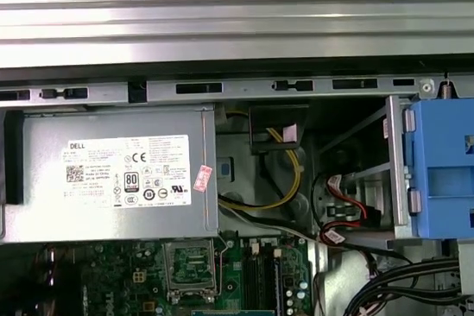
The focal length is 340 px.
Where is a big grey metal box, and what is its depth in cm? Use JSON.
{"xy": [109, 174], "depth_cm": 20.6}
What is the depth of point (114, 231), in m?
0.206
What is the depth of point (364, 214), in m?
0.271
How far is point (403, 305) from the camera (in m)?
0.366
